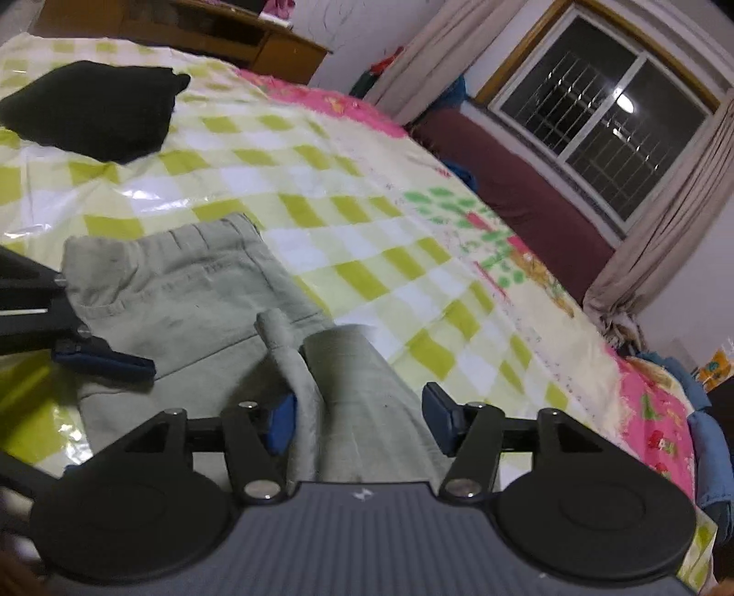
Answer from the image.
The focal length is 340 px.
Of pixel (390, 48) and pixel (603, 216), the one nearer the lens is pixel (603, 216).
The real-world distance between pixel (563, 318) and pixel (390, 48) is approximately 2.4m.
Looking through the camera, pixel (162, 248) is about 0.2m away.
